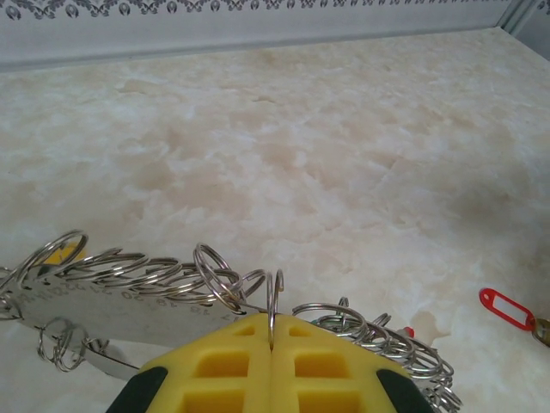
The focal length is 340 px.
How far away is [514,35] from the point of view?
2.430ft

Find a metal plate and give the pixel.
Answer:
[104, 314]

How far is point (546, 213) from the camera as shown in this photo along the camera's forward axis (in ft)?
1.263

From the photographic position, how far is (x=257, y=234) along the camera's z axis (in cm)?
30.8

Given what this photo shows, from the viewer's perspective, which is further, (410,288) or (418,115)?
(418,115)

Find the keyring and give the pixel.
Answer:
(271, 297)

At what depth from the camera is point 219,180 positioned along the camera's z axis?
338 millimetres

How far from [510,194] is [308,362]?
1.400 feet

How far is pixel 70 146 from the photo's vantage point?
334 mm

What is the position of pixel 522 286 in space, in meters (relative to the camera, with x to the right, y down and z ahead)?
(0.243, 0.073, 0.320)

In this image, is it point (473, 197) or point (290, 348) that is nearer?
point (290, 348)

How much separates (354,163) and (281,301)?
7.43 inches

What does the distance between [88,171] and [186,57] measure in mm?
223

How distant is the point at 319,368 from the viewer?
73 millimetres

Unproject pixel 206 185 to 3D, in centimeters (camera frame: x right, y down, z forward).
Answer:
(-6.1, -2.3, 33.2)

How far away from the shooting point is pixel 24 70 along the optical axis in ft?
1.281

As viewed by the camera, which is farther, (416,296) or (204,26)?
(204,26)

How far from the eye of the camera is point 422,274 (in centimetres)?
31.0

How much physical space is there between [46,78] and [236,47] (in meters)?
0.254
